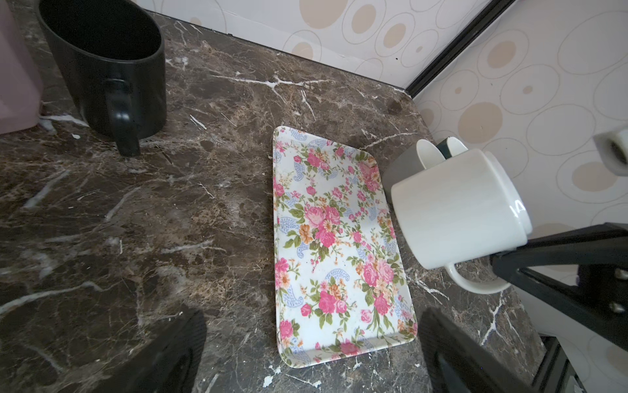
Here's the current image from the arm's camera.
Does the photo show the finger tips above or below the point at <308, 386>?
above
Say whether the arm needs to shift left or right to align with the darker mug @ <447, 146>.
right
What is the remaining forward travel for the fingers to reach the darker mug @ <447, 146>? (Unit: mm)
317 mm
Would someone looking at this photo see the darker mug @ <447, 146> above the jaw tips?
yes
